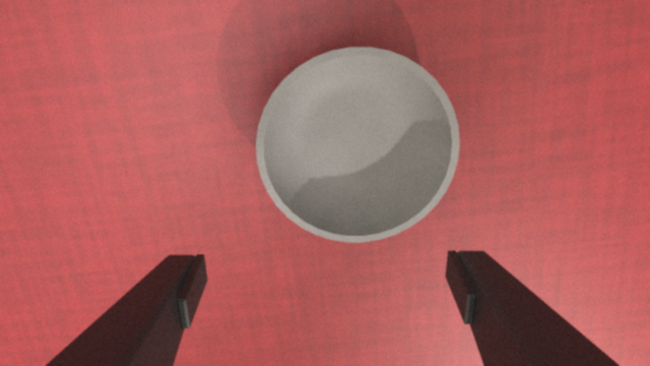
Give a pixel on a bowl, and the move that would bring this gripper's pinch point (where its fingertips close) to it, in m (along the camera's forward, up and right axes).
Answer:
[358, 144], offset (0.082, 0.037, 0.014)

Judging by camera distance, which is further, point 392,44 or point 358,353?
point 358,353

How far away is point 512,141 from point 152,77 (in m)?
0.155

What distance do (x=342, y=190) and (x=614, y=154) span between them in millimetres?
121

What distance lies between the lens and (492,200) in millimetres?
223

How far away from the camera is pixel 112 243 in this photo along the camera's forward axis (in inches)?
9.02

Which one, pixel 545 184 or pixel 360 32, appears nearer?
pixel 360 32

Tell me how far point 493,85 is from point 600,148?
2.27 inches

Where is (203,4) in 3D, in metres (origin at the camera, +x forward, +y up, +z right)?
(0.192, 0.070, -0.048)

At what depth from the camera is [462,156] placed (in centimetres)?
21.5

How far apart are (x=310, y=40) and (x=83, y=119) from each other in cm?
10.2

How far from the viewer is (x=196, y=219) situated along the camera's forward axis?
0.225 metres

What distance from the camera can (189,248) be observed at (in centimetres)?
23.0

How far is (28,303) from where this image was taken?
0.789ft

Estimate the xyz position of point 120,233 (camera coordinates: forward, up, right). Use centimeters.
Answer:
(22.7, -2.3, -9.5)

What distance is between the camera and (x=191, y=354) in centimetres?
25.2

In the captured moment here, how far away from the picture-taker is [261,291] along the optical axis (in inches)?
9.41

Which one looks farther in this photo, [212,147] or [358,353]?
[358,353]
